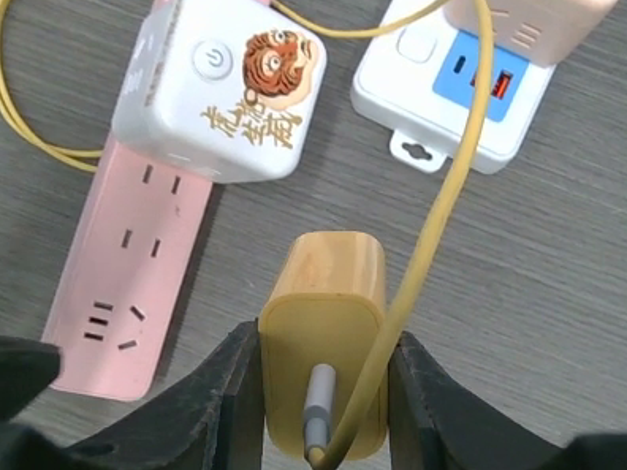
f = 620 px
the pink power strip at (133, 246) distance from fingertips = 14cm.
